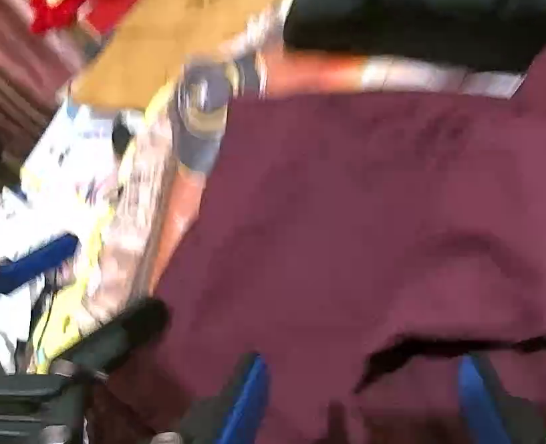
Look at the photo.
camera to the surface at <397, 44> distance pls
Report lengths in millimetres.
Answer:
297 millimetres
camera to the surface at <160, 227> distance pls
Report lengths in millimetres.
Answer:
349 millimetres
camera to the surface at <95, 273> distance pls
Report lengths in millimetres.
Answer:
400 millimetres
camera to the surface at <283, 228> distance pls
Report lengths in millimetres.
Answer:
258 millimetres
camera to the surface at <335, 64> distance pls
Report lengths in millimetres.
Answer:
325 millimetres
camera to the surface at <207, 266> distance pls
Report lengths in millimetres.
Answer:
272 millimetres
